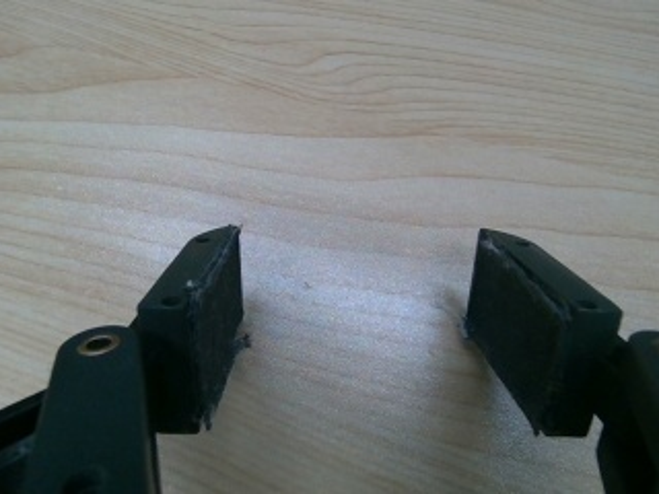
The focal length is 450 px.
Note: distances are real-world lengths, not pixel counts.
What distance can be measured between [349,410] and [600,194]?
0.300 ft

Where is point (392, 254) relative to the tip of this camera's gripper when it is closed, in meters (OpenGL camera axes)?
(0.009, 0.005, -0.002)

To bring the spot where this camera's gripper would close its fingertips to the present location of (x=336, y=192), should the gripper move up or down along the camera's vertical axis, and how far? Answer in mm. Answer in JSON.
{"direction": "up", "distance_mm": 21}

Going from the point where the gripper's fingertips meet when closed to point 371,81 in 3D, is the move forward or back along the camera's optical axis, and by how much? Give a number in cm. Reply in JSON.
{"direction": "forward", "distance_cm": 3.4}

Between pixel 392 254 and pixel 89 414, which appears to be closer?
pixel 89 414

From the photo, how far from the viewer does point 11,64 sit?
0.486 ft

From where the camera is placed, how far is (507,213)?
12.1 centimetres

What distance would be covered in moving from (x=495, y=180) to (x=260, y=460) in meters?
0.094

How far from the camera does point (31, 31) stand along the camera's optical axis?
0.515ft

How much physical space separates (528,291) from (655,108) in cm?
11.1

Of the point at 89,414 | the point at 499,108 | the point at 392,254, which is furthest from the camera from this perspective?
the point at 499,108

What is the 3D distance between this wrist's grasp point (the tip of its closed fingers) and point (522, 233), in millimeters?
45

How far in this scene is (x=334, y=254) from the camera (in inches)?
4.49

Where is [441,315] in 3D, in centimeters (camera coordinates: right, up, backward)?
(2.6, -1.6, -10.6)

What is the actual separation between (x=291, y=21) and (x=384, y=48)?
3.6 cm

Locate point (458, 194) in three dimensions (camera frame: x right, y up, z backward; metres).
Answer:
(0.035, 0.014, -0.124)

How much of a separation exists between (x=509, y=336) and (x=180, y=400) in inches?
2.21

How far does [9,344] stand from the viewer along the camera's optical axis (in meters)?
0.101

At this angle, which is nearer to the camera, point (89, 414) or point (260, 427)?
point (89, 414)

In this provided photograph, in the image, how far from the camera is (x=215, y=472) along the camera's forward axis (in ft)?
0.291

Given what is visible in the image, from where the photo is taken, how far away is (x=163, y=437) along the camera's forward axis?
0.297 ft

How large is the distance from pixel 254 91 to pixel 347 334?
85 millimetres

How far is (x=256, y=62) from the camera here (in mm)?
150

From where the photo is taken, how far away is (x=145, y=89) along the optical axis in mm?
143

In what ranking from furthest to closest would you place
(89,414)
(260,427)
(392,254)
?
(392,254), (260,427), (89,414)

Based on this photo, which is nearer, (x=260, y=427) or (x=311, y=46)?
(x=260, y=427)

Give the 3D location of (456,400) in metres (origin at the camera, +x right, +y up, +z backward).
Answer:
(0.027, -0.033, -0.097)
